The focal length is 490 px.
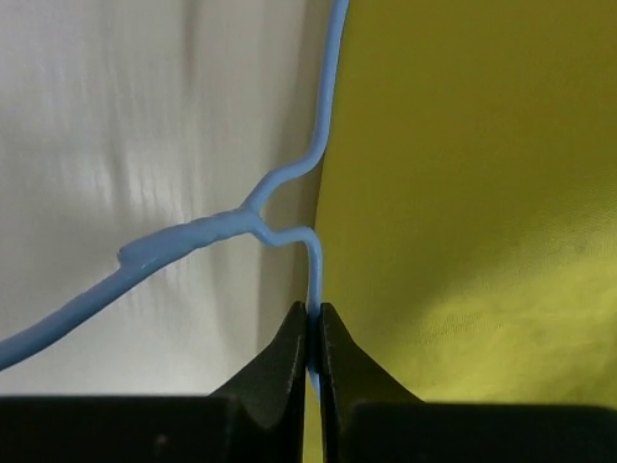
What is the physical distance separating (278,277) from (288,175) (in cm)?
4.4

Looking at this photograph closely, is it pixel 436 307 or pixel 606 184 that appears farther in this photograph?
pixel 436 307

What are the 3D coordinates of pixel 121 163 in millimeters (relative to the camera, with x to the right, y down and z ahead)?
(-58, -21, 153)

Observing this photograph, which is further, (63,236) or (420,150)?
(420,150)

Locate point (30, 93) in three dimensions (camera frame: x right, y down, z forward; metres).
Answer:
(-0.074, -0.037, 0.133)

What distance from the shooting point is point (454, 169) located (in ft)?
0.602

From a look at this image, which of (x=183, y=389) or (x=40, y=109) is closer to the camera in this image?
(x=40, y=109)

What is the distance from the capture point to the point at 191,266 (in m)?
0.179

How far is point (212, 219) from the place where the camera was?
17.9cm

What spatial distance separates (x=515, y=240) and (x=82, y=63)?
14.9 cm

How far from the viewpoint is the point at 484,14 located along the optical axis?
0.581ft

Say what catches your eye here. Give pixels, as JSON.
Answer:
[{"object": "thin light-blue wire clothes hanger", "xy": [190, 238]}]

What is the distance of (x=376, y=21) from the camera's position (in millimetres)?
189

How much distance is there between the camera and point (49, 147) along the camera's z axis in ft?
0.456

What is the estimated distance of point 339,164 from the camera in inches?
7.81

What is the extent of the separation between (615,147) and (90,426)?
0.571ft

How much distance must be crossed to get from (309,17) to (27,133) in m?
0.107

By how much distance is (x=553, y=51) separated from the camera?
0.547ft
